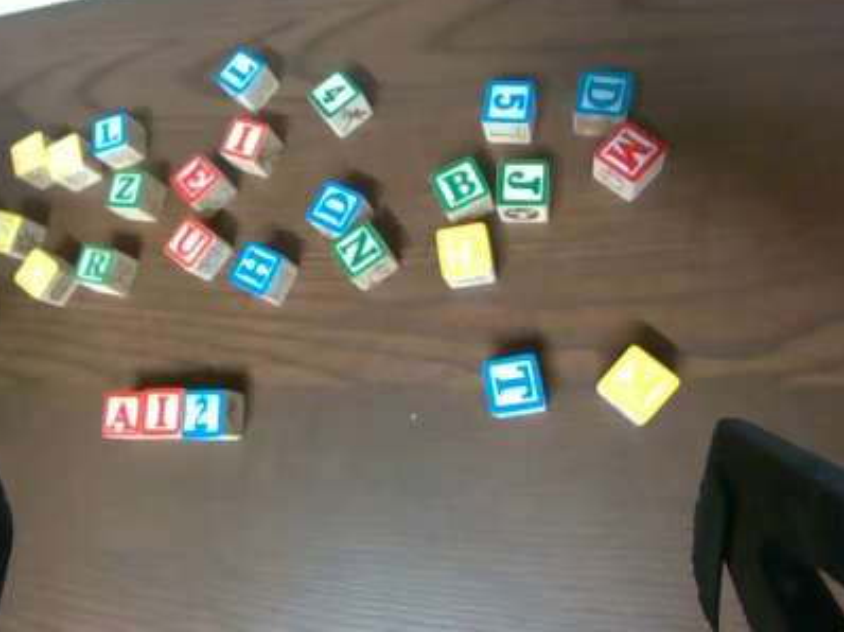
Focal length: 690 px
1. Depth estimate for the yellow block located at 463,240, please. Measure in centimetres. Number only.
42
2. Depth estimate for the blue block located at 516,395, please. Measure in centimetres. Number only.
38
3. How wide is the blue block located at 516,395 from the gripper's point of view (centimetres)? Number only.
3
